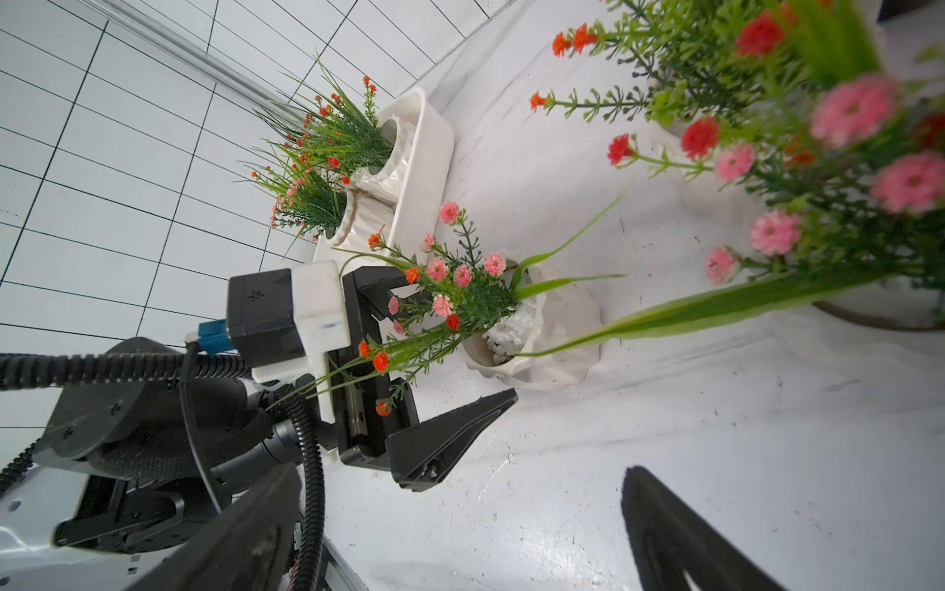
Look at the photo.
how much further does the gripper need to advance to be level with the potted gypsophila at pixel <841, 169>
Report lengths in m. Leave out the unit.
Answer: 0.024
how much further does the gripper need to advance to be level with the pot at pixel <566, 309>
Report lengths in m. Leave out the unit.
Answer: 0.128
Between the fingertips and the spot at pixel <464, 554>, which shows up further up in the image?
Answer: the fingertips
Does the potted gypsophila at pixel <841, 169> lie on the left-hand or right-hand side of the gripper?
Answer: right
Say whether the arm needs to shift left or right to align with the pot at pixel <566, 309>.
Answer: right
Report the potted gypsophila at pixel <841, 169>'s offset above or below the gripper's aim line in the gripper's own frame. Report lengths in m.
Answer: 0.077 up
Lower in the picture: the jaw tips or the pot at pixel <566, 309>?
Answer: the jaw tips
